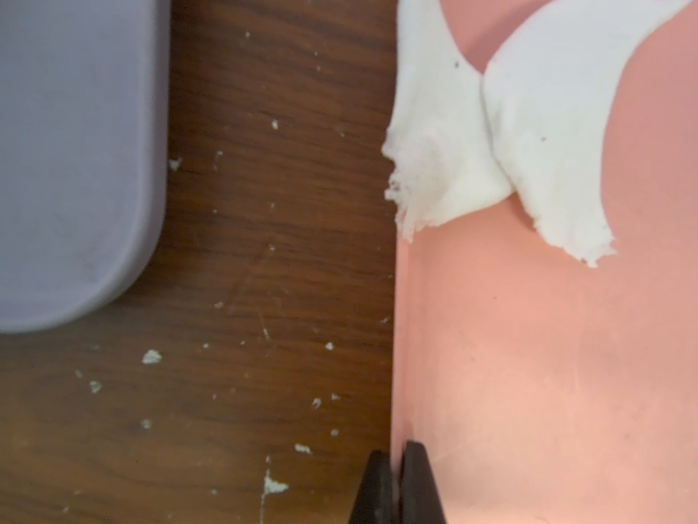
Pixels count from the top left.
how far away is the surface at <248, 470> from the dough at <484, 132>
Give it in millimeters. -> About 121 mm apart.
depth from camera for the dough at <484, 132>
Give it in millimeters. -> 85 mm, roughly.
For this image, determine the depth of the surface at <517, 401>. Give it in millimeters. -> Looks like 95 mm.
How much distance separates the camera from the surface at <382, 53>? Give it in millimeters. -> Looks like 88 mm.
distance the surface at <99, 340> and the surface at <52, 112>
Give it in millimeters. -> About 58 mm.
